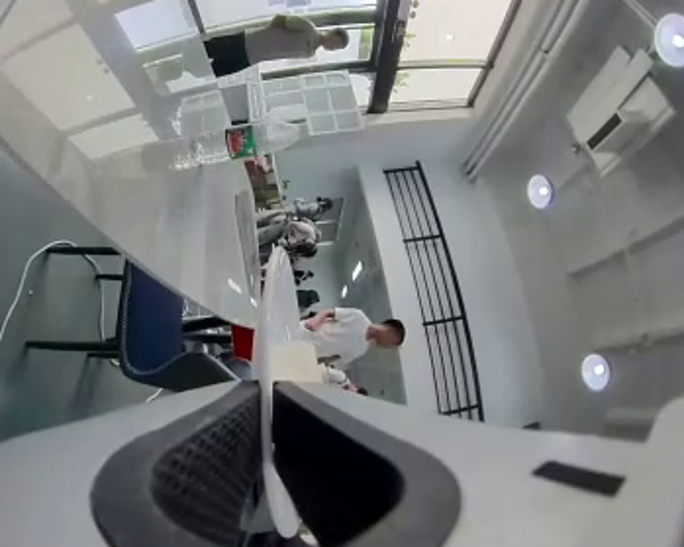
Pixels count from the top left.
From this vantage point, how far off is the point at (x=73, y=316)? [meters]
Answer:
0.795 m
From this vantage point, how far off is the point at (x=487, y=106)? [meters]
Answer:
4.394 m
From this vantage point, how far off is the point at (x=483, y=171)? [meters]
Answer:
5.471 m
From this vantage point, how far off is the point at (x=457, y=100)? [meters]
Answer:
4.590 m
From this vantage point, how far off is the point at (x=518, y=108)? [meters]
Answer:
3.921 m
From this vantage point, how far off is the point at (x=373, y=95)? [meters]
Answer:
4.050 m
